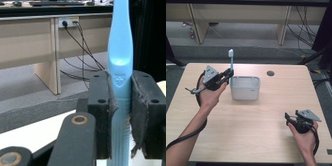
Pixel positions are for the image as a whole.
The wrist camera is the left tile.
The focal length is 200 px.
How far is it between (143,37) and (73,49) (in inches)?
24.33

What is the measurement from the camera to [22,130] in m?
0.428

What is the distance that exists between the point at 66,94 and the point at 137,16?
0.933 meters

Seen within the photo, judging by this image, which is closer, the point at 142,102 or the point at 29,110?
the point at 142,102

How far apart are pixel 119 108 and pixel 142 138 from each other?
0.026 meters

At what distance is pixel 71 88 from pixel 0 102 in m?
0.627

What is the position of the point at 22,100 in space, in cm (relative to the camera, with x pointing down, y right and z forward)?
(15.1, -51.7, 181.5)

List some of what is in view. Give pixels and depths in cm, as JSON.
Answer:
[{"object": "light blue toothbrush", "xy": [120, 31], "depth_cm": 9.3}]

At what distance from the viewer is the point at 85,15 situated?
1583 millimetres

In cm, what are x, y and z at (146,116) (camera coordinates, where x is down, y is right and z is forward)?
(1.3, 2.4, 7.6)

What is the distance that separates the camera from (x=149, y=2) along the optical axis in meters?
1.270

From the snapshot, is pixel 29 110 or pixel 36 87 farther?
pixel 36 87

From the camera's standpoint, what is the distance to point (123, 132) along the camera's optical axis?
0.107 metres

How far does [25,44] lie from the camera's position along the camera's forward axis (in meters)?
1.534

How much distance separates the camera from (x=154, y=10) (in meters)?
1.286

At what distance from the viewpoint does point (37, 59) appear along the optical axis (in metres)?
1.630

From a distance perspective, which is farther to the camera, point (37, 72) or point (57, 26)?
point (37, 72)

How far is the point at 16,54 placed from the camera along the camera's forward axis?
1.534 metres
